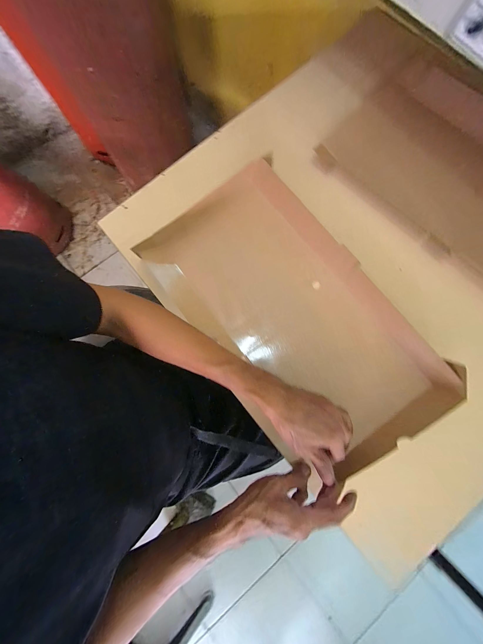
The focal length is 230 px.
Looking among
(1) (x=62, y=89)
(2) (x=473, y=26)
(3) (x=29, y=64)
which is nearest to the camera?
(2) (x=473, y=26)

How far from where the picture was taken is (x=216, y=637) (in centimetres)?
104.2

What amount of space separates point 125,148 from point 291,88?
146.3 centimetres

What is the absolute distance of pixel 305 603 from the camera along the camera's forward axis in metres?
0.953

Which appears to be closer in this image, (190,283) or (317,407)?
(317,407)

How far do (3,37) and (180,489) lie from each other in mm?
1887

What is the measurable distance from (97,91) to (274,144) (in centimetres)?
139.8

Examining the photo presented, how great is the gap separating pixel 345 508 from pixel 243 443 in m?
0.250

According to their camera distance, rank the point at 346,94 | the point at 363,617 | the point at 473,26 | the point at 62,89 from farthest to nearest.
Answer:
the point at 62,89 → the point at 363,617 → the point at 346,94 → the point at 473,26

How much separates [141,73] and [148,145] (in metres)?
0.353

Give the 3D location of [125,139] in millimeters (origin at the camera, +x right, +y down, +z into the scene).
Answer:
(-725, -1144, 1431)

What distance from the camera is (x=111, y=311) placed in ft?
0.926

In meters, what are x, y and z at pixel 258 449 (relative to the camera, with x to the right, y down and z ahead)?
(0.039, 0.287, 0.512)

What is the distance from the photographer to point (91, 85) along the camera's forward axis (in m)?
1.221

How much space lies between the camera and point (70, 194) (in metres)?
1.272

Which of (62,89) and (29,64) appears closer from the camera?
(29,64)

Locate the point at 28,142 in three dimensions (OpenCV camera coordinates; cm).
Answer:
(-115.9, -97.7, 124.2)

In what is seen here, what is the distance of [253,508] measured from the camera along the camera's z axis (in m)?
0.293

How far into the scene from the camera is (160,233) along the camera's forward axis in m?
0.435

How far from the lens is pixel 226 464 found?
497 millimetres

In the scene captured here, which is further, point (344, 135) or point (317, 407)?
point (344, 135)

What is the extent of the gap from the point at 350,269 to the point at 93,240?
133.6 centimetres

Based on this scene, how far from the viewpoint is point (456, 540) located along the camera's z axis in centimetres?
110.4
